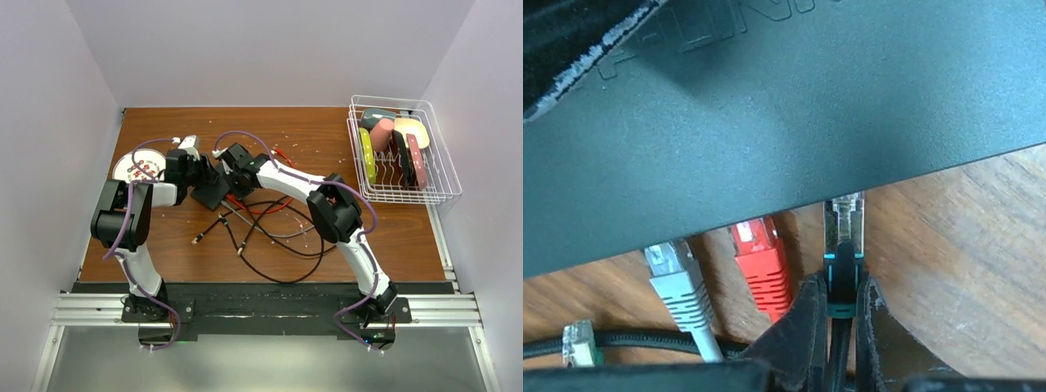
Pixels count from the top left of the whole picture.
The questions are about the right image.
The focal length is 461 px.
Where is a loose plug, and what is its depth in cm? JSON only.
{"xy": [578, 342], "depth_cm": 15.8}
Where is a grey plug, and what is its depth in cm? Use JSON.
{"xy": [675, 273], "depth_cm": 14.0}
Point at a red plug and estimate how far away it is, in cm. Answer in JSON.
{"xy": [760, 259], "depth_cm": 13.8}
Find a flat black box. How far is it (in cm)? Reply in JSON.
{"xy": [780, 79], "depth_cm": 10.7}
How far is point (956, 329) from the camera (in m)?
0.158
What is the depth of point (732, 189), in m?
0.116
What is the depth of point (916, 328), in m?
0.158
